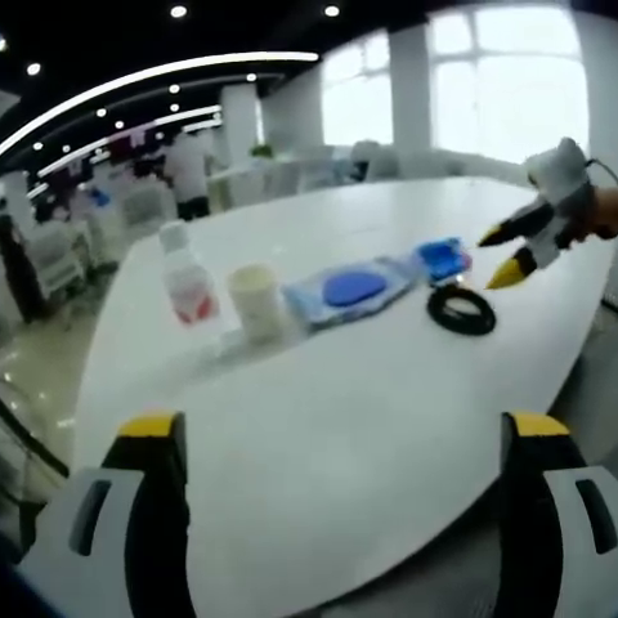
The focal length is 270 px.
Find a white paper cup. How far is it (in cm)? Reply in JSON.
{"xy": [252, 283], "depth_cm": 32.5}
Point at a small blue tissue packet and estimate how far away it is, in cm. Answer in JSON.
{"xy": [341, 295], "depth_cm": 42.0}
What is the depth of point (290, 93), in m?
4.289
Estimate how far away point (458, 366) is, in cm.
30.1
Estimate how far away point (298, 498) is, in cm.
18.4
